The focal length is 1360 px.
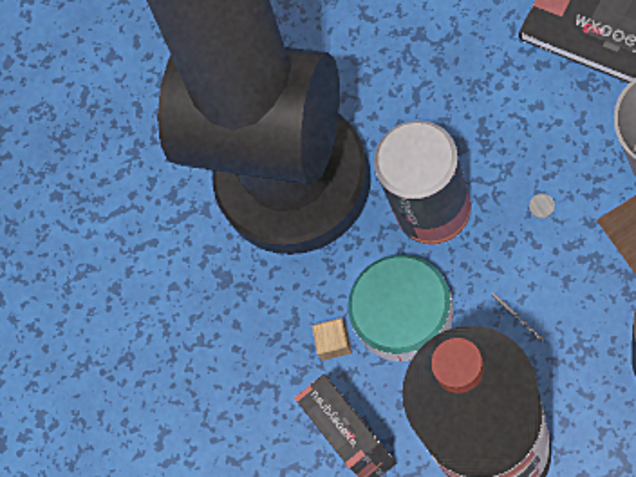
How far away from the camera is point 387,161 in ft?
3.491

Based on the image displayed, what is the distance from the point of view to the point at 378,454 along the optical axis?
3.440 ft

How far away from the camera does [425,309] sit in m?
1.110

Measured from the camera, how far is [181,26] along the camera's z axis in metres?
0.907

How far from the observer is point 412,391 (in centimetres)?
87.0

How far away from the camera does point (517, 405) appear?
0.854 m

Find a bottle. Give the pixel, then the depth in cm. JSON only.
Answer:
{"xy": [479, 414], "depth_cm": 83.7}

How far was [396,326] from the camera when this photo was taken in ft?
3.643

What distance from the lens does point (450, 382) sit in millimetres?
804
